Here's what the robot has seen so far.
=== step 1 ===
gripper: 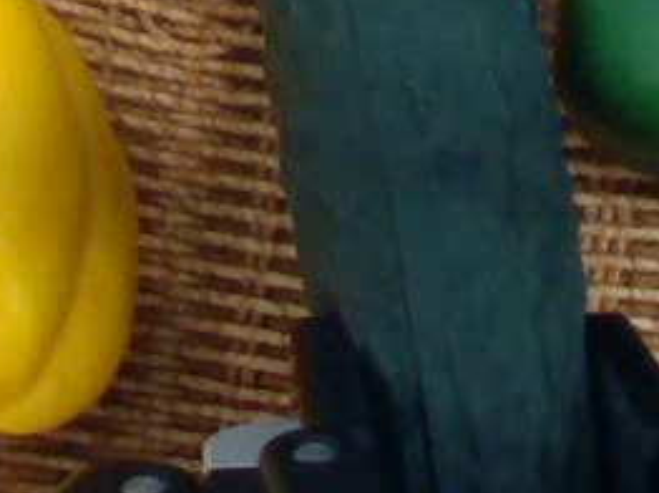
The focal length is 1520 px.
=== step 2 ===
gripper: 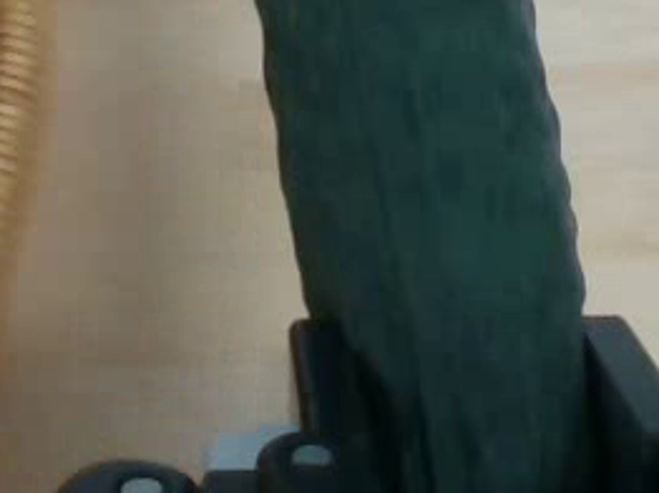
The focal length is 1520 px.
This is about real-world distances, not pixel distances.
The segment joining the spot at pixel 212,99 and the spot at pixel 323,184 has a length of 197 millimeters.
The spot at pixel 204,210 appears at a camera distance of 363 millimeters.
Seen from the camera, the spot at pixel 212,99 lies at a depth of 371 millimeters.
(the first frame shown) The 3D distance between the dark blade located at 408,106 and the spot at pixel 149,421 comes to 115 millimeters.
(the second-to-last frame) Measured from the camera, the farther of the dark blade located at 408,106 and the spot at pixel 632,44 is the spot at pixel 632,44.
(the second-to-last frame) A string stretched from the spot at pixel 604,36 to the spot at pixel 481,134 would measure 41 millimeters.
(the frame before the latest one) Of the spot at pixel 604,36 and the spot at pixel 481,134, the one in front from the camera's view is the spot at pixel 481,134.
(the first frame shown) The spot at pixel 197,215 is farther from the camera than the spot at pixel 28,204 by 54 millimeters.
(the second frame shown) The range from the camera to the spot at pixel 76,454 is 347 millimeters.
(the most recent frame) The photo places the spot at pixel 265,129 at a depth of 368 millimeters.
